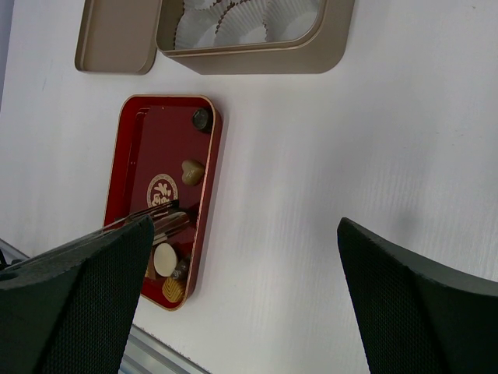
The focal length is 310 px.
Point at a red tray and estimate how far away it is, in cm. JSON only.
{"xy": [158, 136], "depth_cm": 38.6}
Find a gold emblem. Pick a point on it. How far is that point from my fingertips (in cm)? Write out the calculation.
Where the fingertips would meet: at (244, 223), depth ≈ 14.9 cm
Gold emblem: at (161, 191), depth ≈ 37.7 cm
Ahead = object depth − fingertip depth = 37.7 − 14.9 = 22.8 cm
Right of the fingertips ≈ -10.7 cm
Down from the fingertips ≈ -1.2 cm
Total distance = √(ahead² + right² + down²) = √(22.8² + (-10.7)² + (-1.2)²) = 25.2 cm
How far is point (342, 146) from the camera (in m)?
0.261
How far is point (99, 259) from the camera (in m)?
0.096
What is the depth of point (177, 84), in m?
0.373
